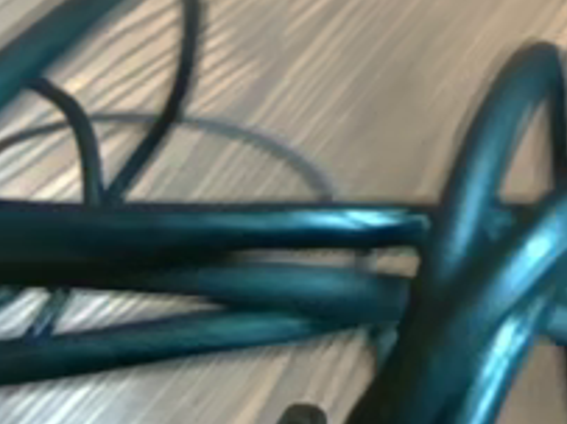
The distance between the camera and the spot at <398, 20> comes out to 486 millimeters.
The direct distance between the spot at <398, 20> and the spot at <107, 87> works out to 169 millimeters.
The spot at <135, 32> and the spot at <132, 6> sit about 12 millimeters from each other.
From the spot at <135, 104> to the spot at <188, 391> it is 126 millimeters.
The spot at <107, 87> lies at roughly 402 millimeters from the camera.
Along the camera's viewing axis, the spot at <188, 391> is 372 millimeters out.
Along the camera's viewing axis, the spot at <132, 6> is 419 millimeters out.
